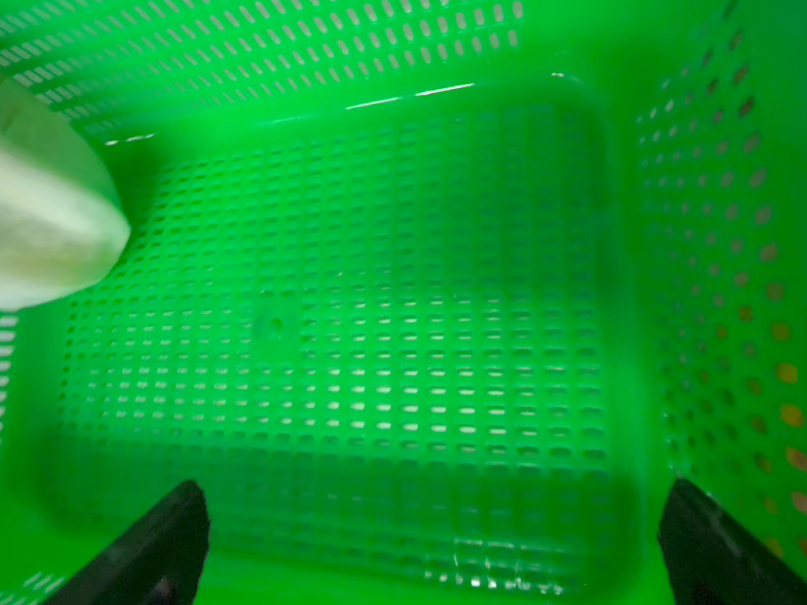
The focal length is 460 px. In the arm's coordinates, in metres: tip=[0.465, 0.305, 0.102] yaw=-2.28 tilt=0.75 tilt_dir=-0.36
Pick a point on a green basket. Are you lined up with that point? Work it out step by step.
Green basket: pixel (270, 14)
Spot straight below the gripper: (501, 437)
Gap right in the image ≈ -0.075 m
Gap up in the image ≈ 0.147 m
Image right, in the arm's axes = (cos(yaw), sin(yaw)) = (cos(-2.28), sin(-2.28)) = (-0.651, -0.759)
Image up, in the arm's axes = (-sin(yaw), cos(yaw)) = (0.759, -0.651)
Move = gap right × image right + gap up × image up = -0.075 × (-0.651, -0.759) + 0.147 × (0.759, -0.651) = (0.160, -0.039) m
Target = tip + move = (0.465, 0.305) + (0.160, -0.039) = (0.625, 0.266) m
Length of the move = √(0.160² + (-0.039)²) = 0.165 m
Lined up (within 0.02 m)? 0.165 ≥ 0.02, so no
